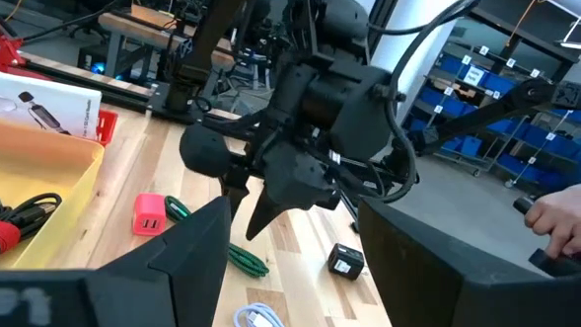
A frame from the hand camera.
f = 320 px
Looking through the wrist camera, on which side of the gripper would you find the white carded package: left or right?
left
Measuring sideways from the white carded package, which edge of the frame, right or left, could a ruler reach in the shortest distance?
left
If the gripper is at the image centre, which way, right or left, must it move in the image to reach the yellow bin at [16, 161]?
left
